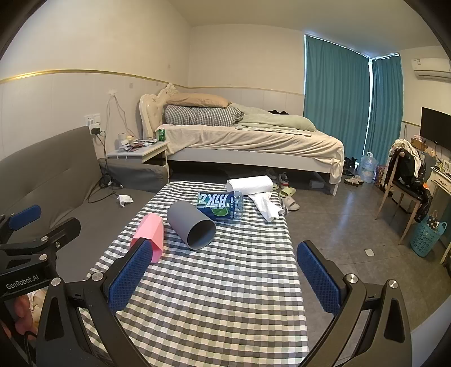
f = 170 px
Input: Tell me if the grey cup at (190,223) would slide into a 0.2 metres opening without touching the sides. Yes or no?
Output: Yes
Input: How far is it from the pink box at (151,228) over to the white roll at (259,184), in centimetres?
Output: 35 centimetres
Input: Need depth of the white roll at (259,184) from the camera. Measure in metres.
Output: 0.54 metres
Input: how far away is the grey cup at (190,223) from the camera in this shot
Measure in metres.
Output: 0.32 metres
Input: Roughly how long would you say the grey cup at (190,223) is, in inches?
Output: 5 inches
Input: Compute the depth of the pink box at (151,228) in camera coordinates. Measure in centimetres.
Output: 31 centimetres
